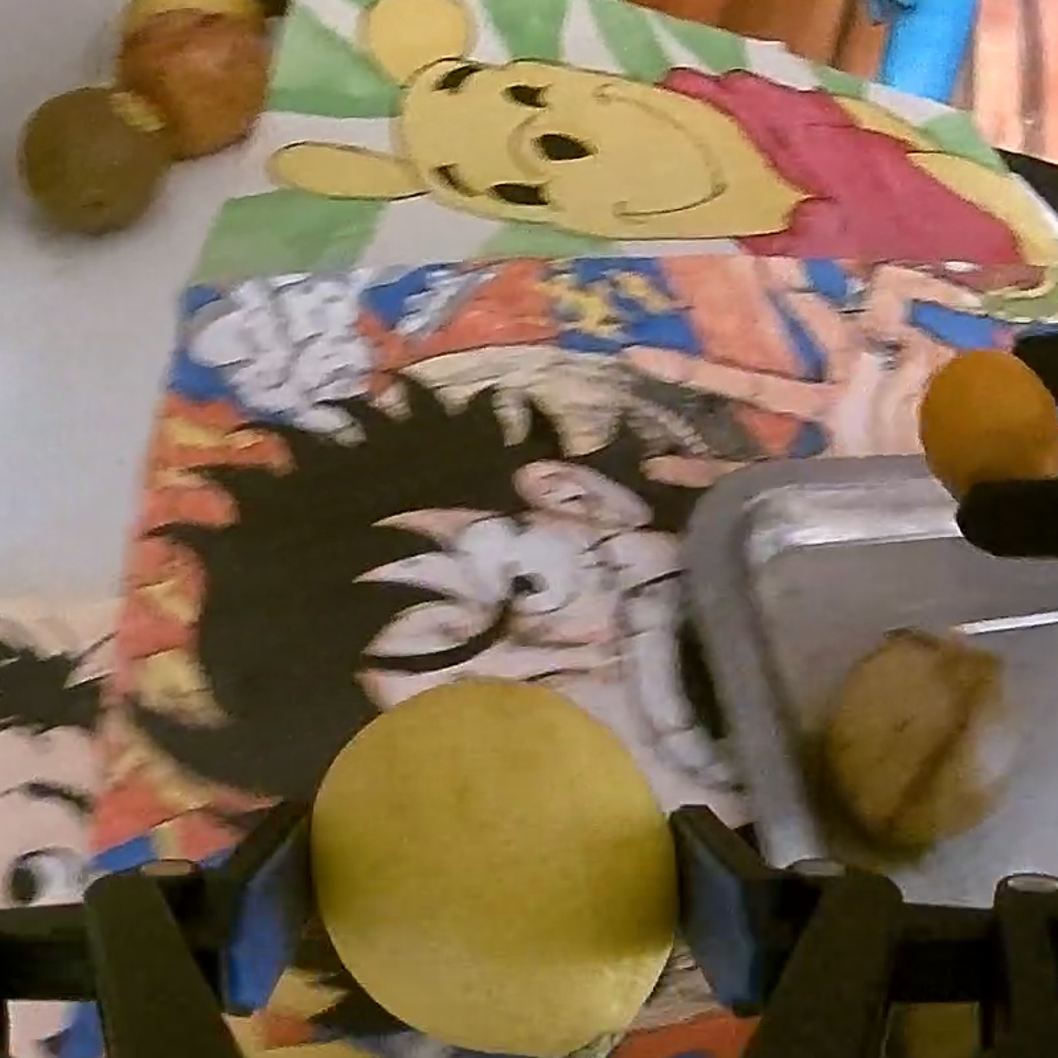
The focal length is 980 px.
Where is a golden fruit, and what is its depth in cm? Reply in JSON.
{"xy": [487, 841], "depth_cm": 13.2}
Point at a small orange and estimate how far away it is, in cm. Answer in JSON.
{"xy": [987, 418], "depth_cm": 18.8}
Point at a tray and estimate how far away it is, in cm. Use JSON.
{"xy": [817, 556], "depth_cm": 25.8}
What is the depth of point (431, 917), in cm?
13.1
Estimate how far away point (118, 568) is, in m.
0.234
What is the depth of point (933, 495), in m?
0.264
